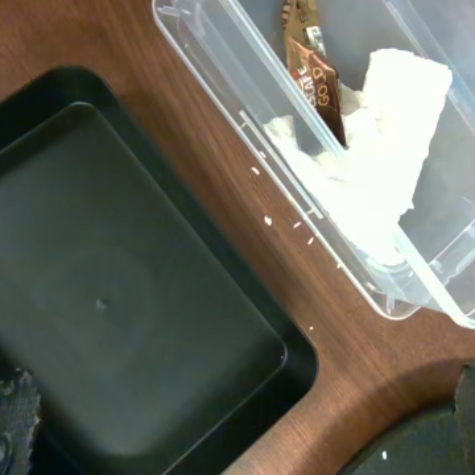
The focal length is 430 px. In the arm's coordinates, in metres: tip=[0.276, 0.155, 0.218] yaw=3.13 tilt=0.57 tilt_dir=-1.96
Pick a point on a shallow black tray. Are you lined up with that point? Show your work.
Shallow black tray: pixel (31, 252)
Going straight down, the gripper lands at: (176, 304)
Offset right in the picture ≈ -0.101 m
Offset up in the picture ≈ 0.037 m
Picture right, in the arm's axes = (cos(yaw), sin(yaw)) = (cos(3.13), sin(3.13)) = (-1.000, 0.012)
Picture up, in the arm's axes = (-sin(yaw), cos(yaw)) = (-0.012, -1.000)
Move = offset right × picture right + offset up × picture up = -0.101 × (-1.000, 0.012) + 0.037 × (-0.012, -1.000) = (0.101, -0.038) m
Goal = tip + move = (0.276, 0.155) + (0.101, -0.038) = (0.377, 0.117) m
Length of the move = √(0.101² + (-0.038)²) = 0.108 m
Lined up (within 0.02 m)? 0.108 ≥ 0.02, so no
